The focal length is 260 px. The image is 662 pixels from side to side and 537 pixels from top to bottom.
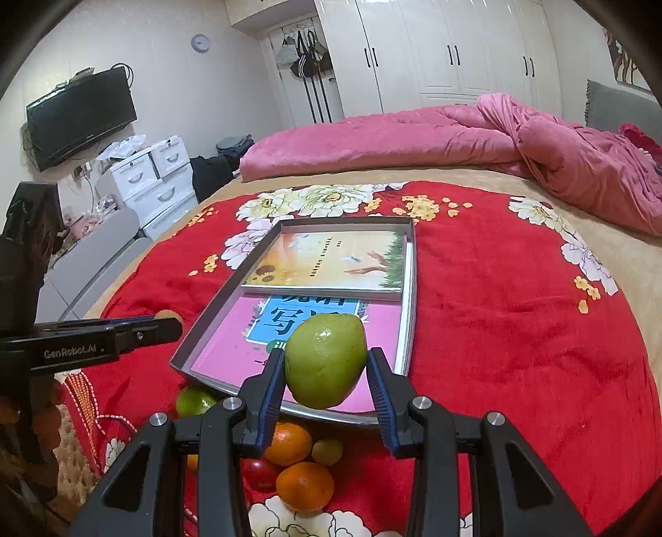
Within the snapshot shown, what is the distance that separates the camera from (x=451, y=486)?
0.041 m

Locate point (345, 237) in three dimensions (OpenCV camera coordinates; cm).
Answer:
(2.6, -7.8, 37.7)

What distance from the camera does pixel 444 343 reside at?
216 mm

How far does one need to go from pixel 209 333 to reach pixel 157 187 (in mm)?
1386

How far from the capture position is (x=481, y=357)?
0.639 feet

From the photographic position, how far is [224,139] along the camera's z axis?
77.70 inches

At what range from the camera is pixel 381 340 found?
238 mm

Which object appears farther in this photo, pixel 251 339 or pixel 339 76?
pixel 339 76

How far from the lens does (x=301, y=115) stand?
2811 mm

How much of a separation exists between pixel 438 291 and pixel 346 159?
0.551m

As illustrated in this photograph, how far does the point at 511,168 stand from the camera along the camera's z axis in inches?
20.67

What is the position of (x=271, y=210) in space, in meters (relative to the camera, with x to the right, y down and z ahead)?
(-0.119, -0.165, 0.506)

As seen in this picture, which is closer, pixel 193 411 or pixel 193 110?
pixel 193 411

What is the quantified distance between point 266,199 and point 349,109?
230.5cm

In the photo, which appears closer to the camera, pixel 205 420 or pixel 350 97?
pixel 205 420

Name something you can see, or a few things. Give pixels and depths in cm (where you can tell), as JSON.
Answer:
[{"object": "TV", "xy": [81, 116]}, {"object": "small red fruit", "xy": [261, 473], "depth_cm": 15.0}, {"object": "large green fruit", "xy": [326, 358], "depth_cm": 10.4}, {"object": "small yellow-green fruit", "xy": [327, 451], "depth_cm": 16.0}]

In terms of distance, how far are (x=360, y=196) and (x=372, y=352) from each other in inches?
17.00

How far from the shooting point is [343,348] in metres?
0.107
